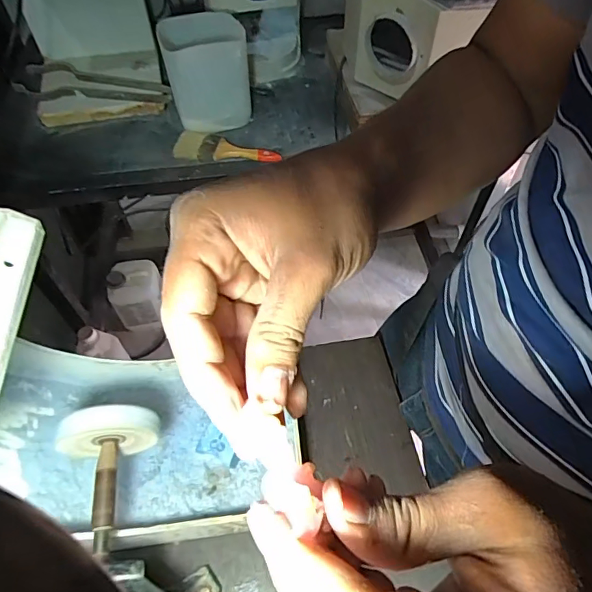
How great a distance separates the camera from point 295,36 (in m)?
1.012

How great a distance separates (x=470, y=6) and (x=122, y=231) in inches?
51.70

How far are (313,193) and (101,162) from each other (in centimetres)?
79.0

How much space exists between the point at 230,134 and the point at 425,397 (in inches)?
26.04

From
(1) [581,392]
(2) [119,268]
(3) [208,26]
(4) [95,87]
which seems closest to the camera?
(1) [581,392]

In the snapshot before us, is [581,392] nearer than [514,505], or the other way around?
[514,505]

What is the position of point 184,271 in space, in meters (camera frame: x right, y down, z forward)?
(-0.045, -0.011, 0.190)

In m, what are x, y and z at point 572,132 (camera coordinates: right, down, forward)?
(0.174, -0.103, 0.273)

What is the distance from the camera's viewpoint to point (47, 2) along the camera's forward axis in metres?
0.826

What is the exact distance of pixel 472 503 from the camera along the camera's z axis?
0.160 m

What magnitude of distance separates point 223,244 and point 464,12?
0.697 m

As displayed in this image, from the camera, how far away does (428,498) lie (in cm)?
16.5

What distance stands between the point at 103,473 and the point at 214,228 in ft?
1.130

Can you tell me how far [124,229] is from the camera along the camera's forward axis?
1624 millimetres

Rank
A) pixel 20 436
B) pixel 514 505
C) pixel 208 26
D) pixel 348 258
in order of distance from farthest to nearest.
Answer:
pixel 208 26 → pixel 20 436 → pixel 348 258 → pixel 514 505

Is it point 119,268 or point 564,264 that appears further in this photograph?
point 119,268

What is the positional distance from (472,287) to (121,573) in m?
0.358

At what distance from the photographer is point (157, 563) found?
1.701ft

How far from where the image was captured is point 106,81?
0.931 metres

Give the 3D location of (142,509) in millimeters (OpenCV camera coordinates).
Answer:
(-168, 233, 539)

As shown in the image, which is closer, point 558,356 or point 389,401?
point 558,356

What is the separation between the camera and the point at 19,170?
2.647 ft

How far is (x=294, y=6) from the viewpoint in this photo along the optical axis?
944 millimetres
